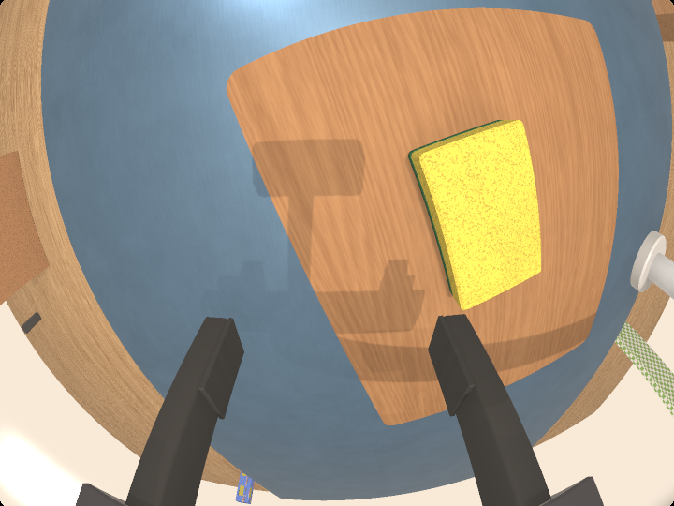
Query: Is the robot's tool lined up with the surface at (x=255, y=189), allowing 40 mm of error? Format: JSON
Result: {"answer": false}
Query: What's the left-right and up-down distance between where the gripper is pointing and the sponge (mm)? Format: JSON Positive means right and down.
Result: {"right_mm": 85, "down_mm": -41}
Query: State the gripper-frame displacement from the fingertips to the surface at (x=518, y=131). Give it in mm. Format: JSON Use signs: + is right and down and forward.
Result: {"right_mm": 104, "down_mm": -89, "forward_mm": 54}
